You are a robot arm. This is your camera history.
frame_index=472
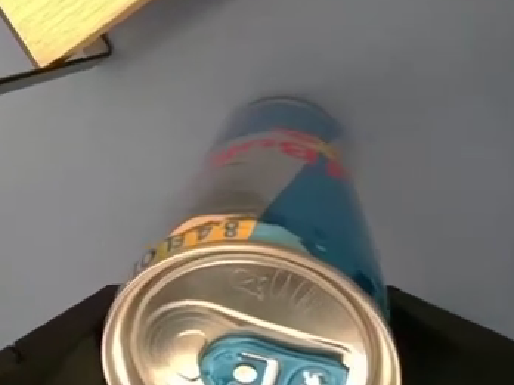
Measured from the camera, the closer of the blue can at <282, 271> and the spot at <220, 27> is the blue can at <282, 271>.
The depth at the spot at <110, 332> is 8.1 cm.
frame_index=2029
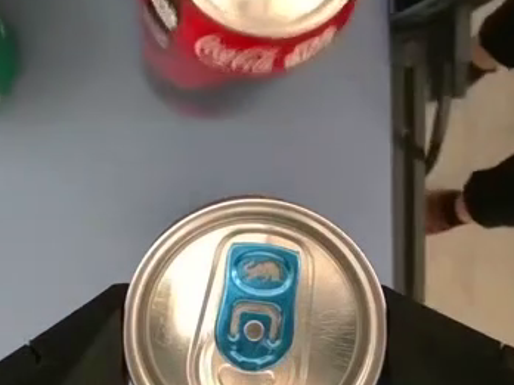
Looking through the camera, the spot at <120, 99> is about 23.1 cm away.
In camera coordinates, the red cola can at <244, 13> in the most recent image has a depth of 12.4 cm.
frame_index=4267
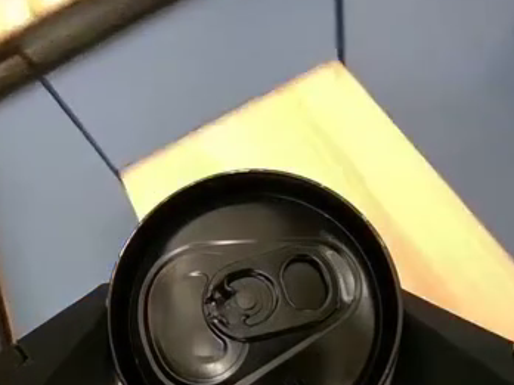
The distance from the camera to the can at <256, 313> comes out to 9.2 cm.
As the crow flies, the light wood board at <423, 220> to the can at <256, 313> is 25.0 cm.
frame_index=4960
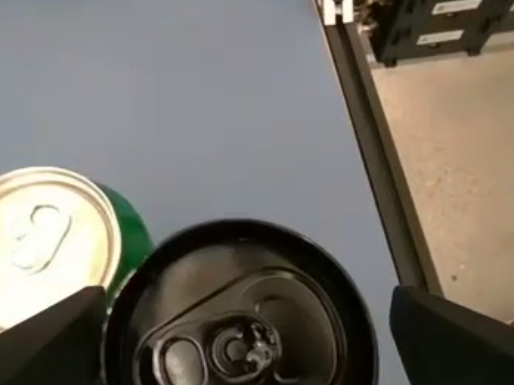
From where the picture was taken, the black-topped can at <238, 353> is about 9.6 cm away.
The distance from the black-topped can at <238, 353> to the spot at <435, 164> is 119.9 cm.
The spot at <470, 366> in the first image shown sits 7.4 cm from the camera.
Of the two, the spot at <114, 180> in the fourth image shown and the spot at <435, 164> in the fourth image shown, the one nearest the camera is the spot at <114, 180> in the fourth image shown.
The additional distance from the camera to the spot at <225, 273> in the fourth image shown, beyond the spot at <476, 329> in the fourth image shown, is 2.1 cm.
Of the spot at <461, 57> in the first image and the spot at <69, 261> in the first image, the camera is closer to the spot at <461, 57> in the first image.
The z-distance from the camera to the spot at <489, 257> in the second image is 124.1 cm.
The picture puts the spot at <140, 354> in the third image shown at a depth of 9.1 cm.
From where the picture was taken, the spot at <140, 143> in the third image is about 44.5 cm away.
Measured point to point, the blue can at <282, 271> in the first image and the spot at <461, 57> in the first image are 14.0 cm apart.
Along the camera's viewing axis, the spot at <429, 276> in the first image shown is 21.6 cm out.
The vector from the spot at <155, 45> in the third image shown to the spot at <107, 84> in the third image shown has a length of 6.8 cm.
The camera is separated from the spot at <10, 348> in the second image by 22.0 cm.
